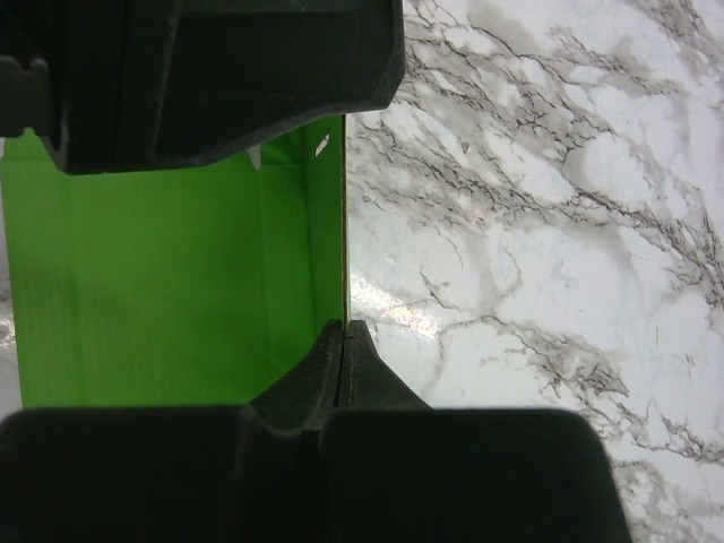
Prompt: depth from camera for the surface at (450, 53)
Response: 254 millimeters.

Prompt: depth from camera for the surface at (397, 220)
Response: 243 millimeters.

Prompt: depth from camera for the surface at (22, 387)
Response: 182 millimeters.

